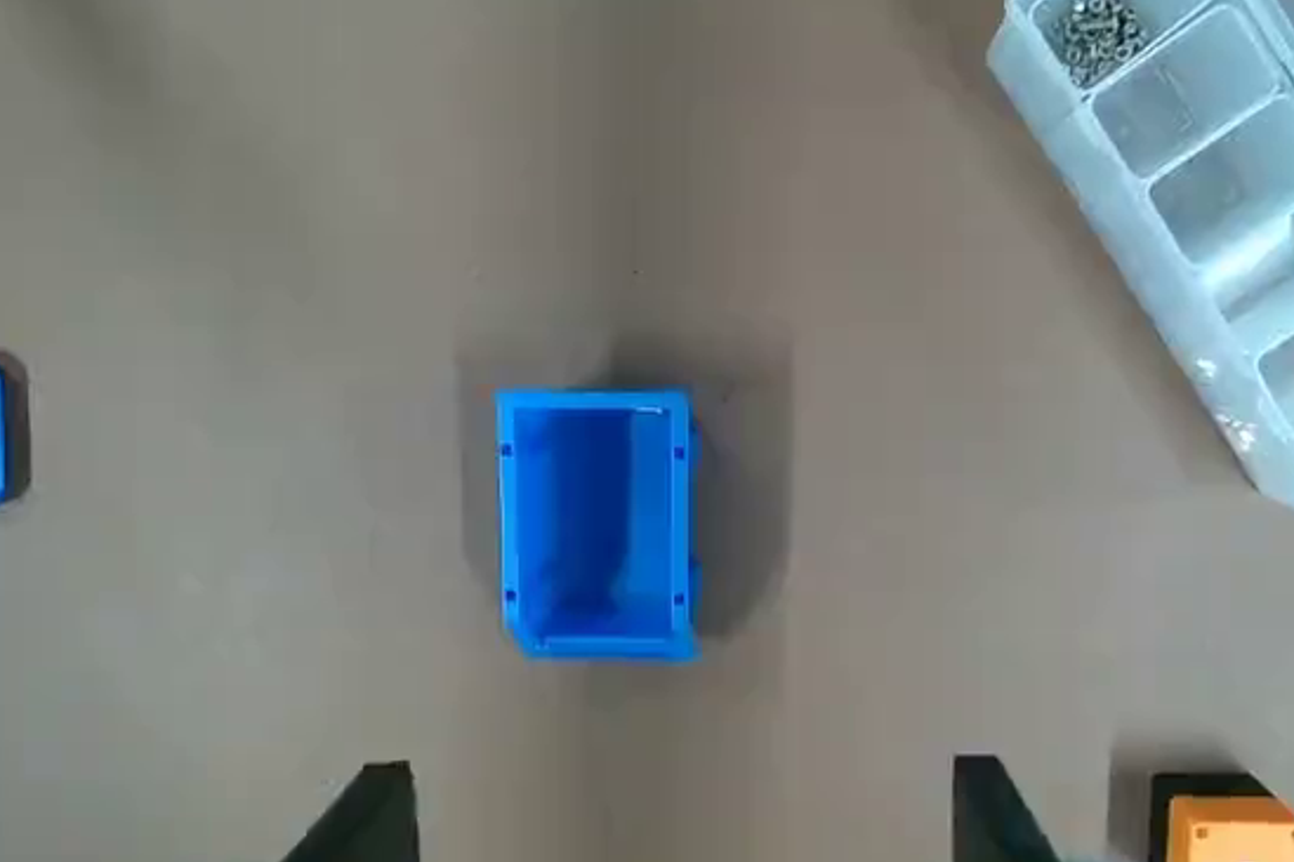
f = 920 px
object width the blue storage box at pixel (595, 568):
0.112m.
